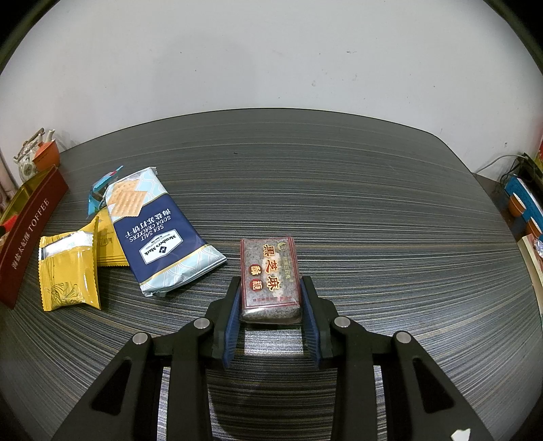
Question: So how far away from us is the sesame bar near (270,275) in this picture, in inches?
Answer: Roughly 4.6in

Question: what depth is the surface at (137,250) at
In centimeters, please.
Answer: Roughly 12.6cm

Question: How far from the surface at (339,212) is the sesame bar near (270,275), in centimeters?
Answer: Roughly 10.0cm

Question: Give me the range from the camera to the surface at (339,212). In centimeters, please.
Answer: Roughly 18.2cm

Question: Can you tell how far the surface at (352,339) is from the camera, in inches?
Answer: Roughly 2.6in

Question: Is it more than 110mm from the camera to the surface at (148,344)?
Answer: No

